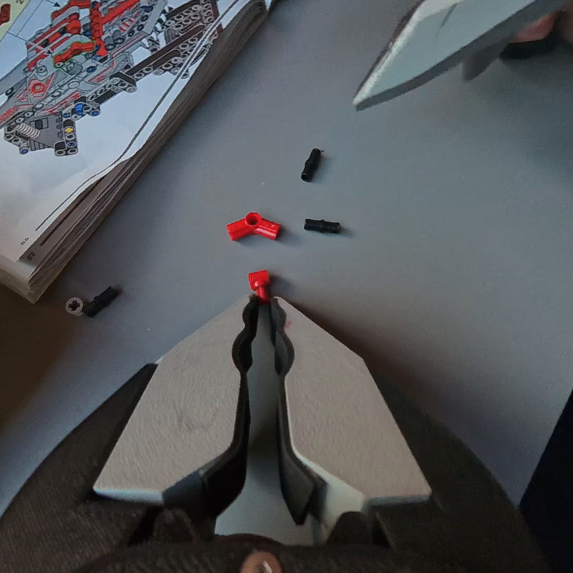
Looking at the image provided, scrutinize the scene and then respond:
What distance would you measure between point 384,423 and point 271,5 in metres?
0.23

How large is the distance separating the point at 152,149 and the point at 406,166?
0.410ft

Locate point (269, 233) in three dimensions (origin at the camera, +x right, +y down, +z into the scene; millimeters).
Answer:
(-8, -23, 160)

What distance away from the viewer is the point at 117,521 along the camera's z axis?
0.05 meters

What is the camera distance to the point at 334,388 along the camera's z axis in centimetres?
8.6

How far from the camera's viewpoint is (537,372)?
15.3cm

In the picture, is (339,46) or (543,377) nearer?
(543,377)

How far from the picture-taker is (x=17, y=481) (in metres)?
0.12

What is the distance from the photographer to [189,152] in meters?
0.18

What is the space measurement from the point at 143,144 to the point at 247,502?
162mm

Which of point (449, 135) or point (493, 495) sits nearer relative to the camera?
point (493, 495)

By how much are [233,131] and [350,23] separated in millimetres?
96

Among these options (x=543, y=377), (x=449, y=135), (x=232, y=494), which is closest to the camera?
(x=232, y=494)

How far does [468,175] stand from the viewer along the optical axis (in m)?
0.19

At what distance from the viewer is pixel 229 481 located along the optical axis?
0.07m

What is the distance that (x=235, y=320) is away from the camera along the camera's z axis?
114mm

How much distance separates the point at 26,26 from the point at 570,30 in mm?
272

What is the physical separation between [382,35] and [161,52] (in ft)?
0.39

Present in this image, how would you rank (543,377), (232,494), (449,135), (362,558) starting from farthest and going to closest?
(449,135), (543,377), (232,494), (362,558)

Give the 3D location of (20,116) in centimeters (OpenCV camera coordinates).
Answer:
(-12.7, -8.0, 16.9)

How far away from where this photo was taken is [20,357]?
137mm

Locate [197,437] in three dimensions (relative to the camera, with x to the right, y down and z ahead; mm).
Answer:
(-19, 33, 70)
